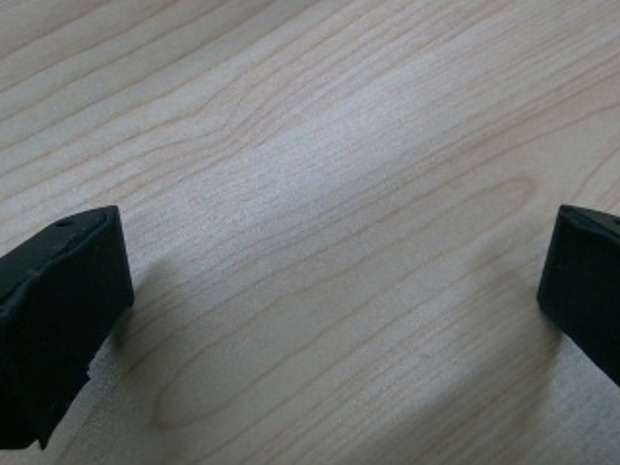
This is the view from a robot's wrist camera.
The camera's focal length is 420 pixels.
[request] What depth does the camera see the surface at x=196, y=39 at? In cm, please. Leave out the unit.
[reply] 12.6
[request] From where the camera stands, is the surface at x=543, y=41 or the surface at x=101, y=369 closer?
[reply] surface at x=101, y=369
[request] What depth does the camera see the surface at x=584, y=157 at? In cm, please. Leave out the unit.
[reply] 11.3
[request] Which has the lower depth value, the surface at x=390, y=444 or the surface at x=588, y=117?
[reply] surface at x=390, y=444
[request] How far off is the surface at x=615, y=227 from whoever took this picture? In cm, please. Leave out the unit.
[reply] 7.3
